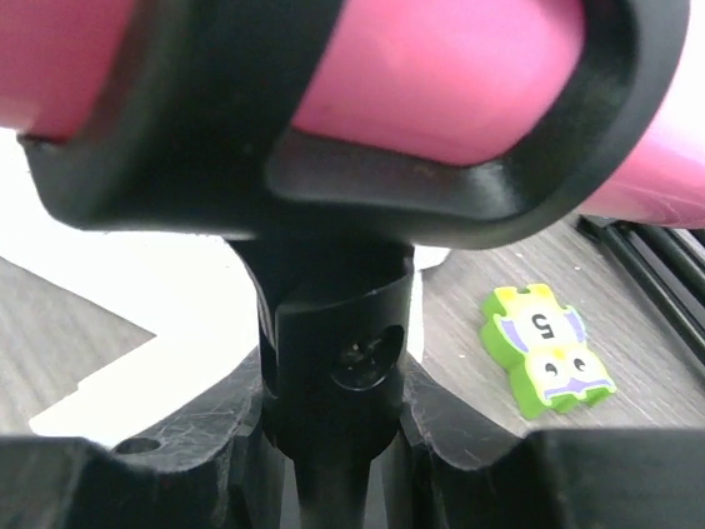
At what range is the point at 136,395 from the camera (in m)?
0.223

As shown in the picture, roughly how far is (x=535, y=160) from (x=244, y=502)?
64 millimetres

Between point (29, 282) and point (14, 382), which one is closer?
point (14, 382)

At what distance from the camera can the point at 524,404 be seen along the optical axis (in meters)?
0.268

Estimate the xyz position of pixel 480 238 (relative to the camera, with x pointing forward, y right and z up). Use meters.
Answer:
(0.071, 0.017, 0.003)

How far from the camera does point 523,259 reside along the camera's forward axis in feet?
1.127

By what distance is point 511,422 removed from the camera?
26.5 cm

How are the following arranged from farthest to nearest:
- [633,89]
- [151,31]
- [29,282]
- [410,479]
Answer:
[29,282] > [410,479] > [633,89] > [151,31]

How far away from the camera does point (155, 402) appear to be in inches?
8.78

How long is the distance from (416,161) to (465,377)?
0.229m

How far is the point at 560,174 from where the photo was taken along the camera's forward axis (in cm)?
6.6

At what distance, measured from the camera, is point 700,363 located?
328 mm

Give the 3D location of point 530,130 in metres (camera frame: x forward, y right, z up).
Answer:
(0.065, 0.021, 0.016)

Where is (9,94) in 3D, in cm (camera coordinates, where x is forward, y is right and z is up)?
(4.2, -2.7, 1.3)

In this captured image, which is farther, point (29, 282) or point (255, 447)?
point (29, 282)

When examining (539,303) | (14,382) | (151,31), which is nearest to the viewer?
(151,31)

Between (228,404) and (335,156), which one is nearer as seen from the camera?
(335,156)

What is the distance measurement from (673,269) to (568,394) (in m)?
0.134

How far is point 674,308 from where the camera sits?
32.3cm

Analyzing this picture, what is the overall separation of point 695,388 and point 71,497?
358 mm

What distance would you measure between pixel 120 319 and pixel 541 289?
0.722 ft

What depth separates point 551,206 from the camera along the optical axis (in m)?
0.068

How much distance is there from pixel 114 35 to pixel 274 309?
43 mm
